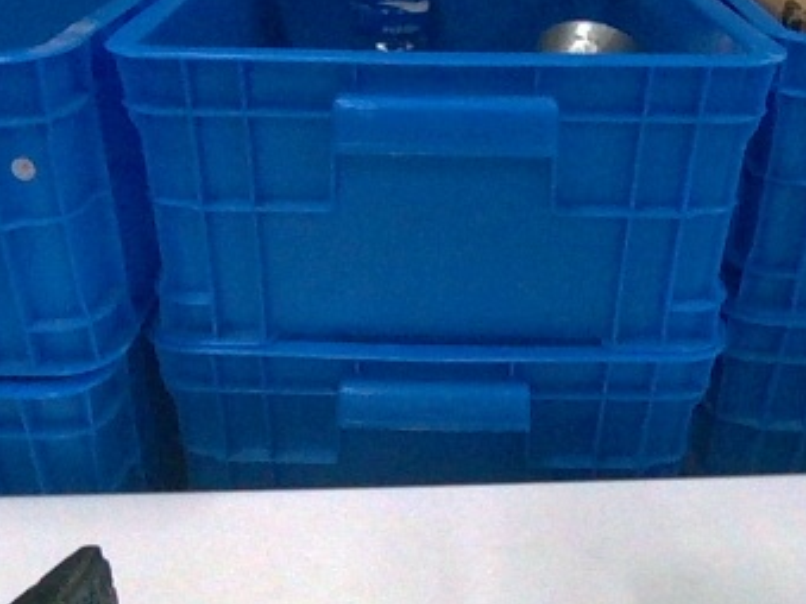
the blue box near (483,189) forward distance from tips along the approach axis: 368 mm
